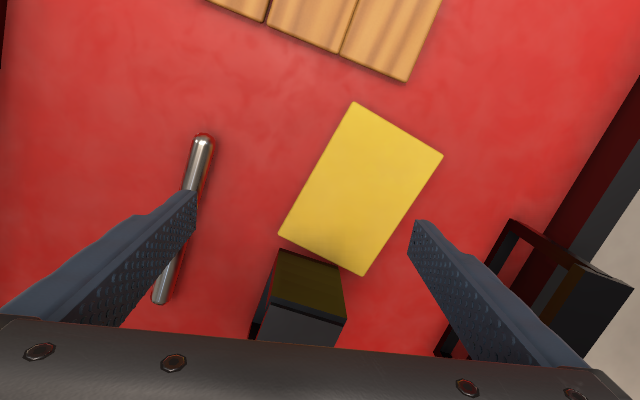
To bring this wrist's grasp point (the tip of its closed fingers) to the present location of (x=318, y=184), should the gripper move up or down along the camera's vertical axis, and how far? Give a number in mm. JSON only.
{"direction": "up", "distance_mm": 30}

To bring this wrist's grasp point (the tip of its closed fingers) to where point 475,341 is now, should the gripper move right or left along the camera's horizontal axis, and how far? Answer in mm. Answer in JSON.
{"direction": "right", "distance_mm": 67}

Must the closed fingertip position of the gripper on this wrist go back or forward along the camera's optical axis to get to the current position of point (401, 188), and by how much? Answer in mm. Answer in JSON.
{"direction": "forward", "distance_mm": 151}

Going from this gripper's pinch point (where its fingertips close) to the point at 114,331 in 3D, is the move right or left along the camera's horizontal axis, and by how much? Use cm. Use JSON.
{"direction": "left", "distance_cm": 3.4}

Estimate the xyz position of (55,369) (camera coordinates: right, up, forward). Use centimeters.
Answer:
(-4.6, -3.0, 6.0)

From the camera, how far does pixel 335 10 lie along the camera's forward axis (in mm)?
304

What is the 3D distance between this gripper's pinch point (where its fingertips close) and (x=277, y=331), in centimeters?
13.6

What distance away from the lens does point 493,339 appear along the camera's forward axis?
12.0cm

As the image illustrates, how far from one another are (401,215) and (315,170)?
10.4 centimetres

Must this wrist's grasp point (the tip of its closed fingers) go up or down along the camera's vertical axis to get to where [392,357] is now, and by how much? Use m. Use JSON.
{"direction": "down", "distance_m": 0.020}

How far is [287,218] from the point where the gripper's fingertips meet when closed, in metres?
0.16

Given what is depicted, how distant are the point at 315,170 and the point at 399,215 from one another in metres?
0.10

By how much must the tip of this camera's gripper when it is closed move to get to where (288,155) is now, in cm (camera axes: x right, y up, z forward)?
(-2.4, 6.0, 14.4)

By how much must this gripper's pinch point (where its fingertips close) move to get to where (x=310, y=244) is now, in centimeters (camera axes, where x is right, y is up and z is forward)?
(-0.2, -3.4, 16.8)

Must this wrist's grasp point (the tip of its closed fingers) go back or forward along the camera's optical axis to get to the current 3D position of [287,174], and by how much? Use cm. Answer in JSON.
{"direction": "forward", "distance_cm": 15.0}

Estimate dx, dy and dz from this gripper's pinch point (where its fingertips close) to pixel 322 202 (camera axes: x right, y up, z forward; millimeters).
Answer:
(11, 12, 154)

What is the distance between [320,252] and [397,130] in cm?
15.2

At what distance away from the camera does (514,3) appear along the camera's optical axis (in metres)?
0.32

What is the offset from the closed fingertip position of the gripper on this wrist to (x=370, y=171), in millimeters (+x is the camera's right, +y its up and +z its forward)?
(60, 43, 145)

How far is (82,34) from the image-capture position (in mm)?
313
